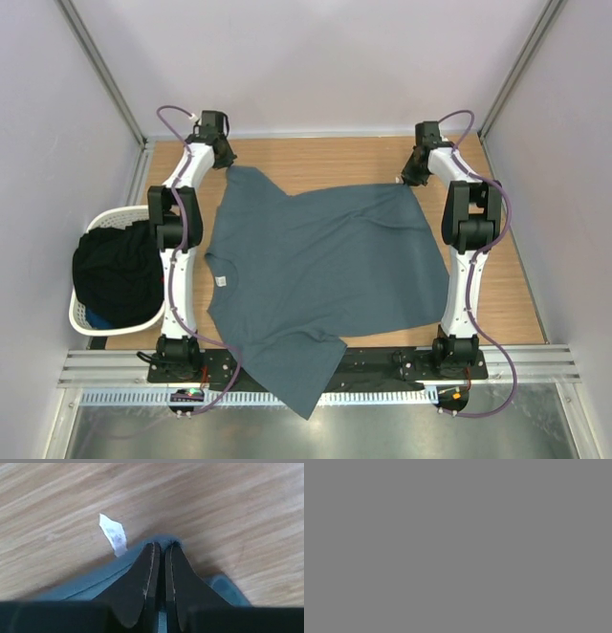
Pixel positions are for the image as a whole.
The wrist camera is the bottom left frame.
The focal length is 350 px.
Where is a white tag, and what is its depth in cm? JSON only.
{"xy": [112, 533], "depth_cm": 16.8}
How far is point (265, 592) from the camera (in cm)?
16.3
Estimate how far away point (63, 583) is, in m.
0.18
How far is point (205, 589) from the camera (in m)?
0.09
